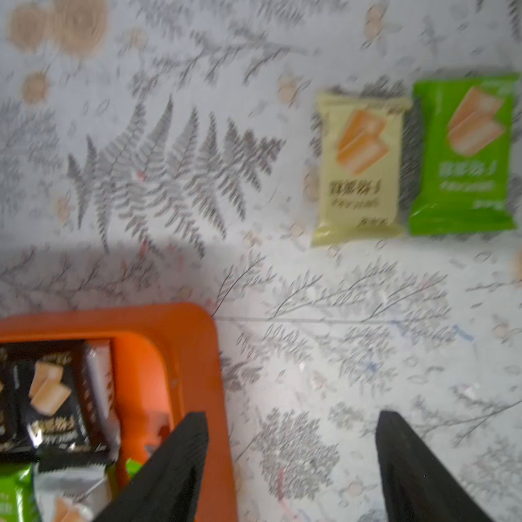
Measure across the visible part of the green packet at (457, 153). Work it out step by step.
Physical size ≈ 4.3 cm
Opposite edges: (423, 153), (508, 155)
Apparent size = √((508 − 423)² + (155 − 153)²) = 85 px
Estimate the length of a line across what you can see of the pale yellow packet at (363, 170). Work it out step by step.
Physical size ≈ 4.4 cm
Opposite edges: (320, 169), (399, 172)
Apparent size = √((399 − 320)² + (172 − 169)²) = 79 px
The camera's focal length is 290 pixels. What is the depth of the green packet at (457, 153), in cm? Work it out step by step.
Distance = focal length × physical size ÷ apparent size = 290 × 4.3 ÷ 85 = 14.7 cm
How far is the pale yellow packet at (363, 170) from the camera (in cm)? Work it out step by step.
Distance = focal length × physical size ÷ apparent size = 290 × 4.4 ÷ 79 = 16.2 cm
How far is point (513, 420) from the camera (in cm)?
18.0
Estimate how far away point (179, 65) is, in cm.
19.2
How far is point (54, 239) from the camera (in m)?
0.215
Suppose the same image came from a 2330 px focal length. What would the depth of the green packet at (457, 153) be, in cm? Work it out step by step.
Distance = focal length × physical size ÷ apparent size = 2330 × 4.3 ÷ 85 = 117.9 cm
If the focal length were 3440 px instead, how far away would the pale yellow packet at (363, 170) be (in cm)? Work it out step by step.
Distance = focal length × physical size ÷ apparent size = 3440 × 4.4 ÷ 79 = 191.6 cm
